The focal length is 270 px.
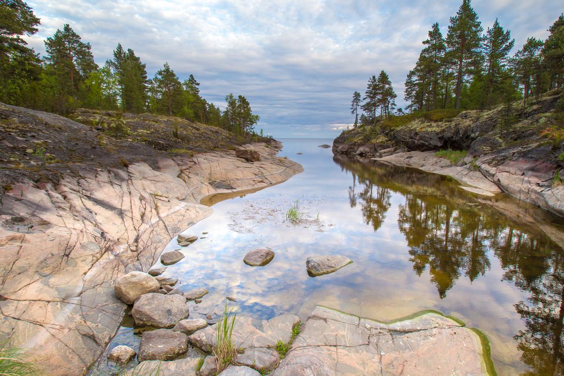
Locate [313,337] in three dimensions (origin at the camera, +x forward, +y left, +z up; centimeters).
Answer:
(622, -74, -349)

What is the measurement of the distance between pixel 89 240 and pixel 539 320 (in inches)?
548

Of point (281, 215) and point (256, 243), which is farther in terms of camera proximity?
point (281, 215)

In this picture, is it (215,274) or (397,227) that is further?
(397,227)

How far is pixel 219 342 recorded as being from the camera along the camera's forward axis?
555 cm

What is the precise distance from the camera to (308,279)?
9.56m

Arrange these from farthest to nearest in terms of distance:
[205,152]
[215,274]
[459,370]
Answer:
[205,152]
[215,274]
[459,370]

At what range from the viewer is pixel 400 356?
5.75m

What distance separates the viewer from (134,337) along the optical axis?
651 centimetres

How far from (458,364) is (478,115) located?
143ft

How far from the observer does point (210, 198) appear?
21.5 meters

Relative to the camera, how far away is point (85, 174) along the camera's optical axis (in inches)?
545

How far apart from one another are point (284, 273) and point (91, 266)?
6.29m

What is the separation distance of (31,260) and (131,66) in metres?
63.9

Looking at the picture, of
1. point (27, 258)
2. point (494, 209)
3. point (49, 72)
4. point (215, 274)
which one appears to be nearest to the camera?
point (27, 258)

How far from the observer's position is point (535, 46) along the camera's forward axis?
40.2m

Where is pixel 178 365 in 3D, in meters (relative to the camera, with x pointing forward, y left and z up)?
(5.38, 2.08, -3.58)

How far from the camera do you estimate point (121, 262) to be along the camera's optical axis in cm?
948

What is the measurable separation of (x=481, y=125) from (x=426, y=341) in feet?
126

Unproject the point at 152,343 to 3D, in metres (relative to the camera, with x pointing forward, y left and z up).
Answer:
(5.97, 2.91, -3.49)

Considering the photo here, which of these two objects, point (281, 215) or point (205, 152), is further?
point (205, 152)

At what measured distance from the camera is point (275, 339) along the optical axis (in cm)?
629

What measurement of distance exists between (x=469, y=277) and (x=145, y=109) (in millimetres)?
68736
